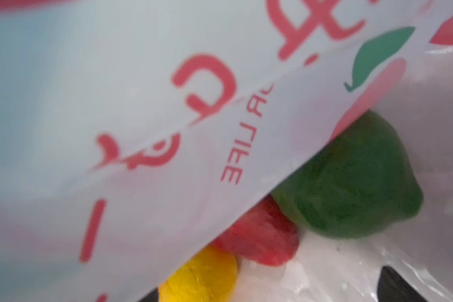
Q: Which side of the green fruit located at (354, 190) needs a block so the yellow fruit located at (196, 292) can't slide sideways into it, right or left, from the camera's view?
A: Left
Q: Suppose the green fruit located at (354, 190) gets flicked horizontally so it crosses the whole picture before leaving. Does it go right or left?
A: Left
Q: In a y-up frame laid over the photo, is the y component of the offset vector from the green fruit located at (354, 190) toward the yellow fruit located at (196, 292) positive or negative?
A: Negative
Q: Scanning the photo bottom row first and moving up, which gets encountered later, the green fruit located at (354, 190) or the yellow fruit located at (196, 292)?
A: The green fruit
